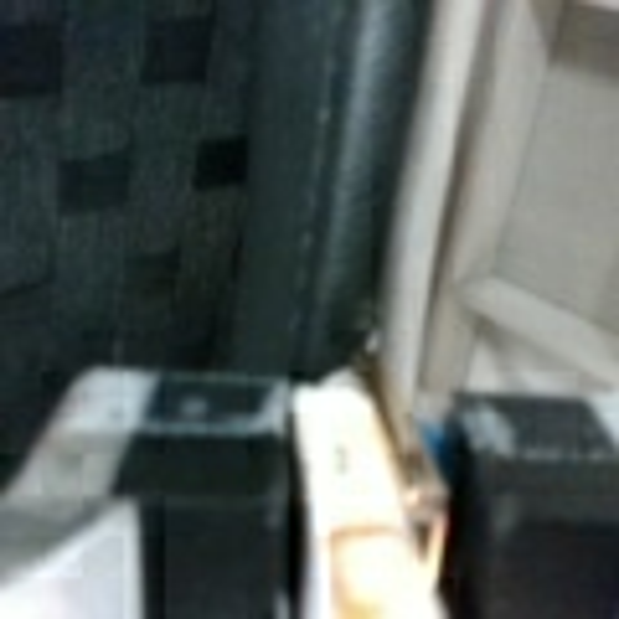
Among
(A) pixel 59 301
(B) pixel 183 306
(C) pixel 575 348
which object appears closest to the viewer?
(C) pixel 575 348

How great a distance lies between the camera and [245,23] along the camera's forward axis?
0.370 metres

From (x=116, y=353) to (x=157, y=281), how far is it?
4.9 centimetres

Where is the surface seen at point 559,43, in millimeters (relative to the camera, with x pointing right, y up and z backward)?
(55, 71, -195)

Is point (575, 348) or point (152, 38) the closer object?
point (575, 348)

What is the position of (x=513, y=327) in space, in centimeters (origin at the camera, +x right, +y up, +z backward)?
(4.7, 0.2, -20.4)

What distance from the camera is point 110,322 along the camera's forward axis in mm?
423

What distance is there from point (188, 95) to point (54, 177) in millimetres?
74

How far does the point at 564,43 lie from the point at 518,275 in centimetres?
6.0

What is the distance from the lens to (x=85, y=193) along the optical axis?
0.364 metres

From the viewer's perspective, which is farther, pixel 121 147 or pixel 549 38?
pixel 121 147

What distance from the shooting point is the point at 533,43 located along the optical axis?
192 mm

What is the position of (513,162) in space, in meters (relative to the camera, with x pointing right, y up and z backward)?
(0.047, 0.046, -0.208)

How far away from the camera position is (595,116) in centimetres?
19.3

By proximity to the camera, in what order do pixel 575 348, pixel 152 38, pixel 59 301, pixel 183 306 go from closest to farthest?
pixel 575 348 → pixel 152 38 → pixel 59 301 → pixel 183 306

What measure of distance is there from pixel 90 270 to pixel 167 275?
49mm

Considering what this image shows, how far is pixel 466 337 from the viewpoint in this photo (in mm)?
236

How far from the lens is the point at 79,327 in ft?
1.348

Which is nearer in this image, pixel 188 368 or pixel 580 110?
pixel 580 110

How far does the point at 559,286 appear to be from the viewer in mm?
210

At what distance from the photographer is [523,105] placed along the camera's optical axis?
0.200m

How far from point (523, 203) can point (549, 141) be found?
0.69 inches

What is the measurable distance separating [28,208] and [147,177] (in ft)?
0.195
